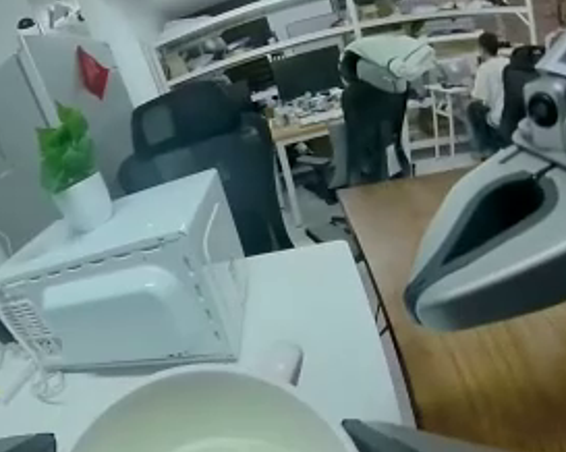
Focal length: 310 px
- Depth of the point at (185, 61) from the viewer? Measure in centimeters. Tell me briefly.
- In this image, the depth of the point at (185, 61) is roughly 332.4 cm.
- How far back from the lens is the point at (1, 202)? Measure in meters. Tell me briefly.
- Measured from the camera, the point at (1, 202) is 0.816 m away.
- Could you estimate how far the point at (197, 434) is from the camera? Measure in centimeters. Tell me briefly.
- The point at (197, 434) appears at a camera distance of 8.2 cm.
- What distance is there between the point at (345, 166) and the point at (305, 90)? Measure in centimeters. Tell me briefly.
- Measured in 3D, the distance from the point at (345, 166) to the point at (305, 90) is 137.4 cm.
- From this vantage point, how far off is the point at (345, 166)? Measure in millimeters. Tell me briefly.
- From where the picture was taken, the point at (345, 166) is about 1767 mm away.
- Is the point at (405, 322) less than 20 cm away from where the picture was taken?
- No
